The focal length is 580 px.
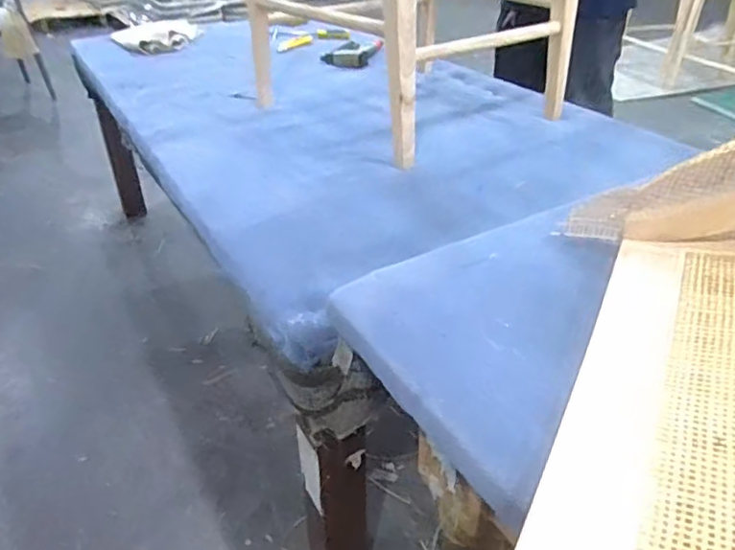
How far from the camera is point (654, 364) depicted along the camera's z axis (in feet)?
1.397

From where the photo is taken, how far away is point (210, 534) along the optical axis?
114.2cm

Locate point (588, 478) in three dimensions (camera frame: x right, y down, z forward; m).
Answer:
(0.133, 0.123, 0.349)

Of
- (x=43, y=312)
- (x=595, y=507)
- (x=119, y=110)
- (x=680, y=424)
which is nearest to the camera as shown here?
(x=595, y=507)

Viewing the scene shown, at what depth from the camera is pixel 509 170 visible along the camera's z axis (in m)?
1.062

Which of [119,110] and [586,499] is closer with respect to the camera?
[586,499]

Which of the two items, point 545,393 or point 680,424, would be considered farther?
point 545,393

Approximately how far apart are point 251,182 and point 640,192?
0.659 m

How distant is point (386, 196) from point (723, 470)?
0.708 metres

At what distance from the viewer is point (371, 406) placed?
0.817 meters

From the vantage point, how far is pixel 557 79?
4.107 ft

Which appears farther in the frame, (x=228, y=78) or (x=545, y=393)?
(x=228, y=78)

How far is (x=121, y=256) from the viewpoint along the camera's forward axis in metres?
2.020

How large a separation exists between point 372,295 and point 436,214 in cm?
44.7

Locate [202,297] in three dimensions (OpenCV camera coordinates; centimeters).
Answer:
(-50.2, 6.9, 176.8)

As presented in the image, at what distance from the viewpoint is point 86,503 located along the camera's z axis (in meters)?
1.183

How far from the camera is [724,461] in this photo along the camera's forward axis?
1.117ft

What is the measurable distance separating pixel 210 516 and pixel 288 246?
0.655 meters

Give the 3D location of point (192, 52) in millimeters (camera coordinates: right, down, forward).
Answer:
(-567, -722, 1876)

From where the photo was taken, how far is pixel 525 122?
1.280 meters

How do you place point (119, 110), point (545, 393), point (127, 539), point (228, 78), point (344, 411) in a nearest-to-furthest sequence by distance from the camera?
point (545, 393)
point (344, 411)
point (127, 539)
point (119, 110)
point (228, 78)

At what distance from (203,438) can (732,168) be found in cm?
118.7

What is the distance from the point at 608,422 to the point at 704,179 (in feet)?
0.982
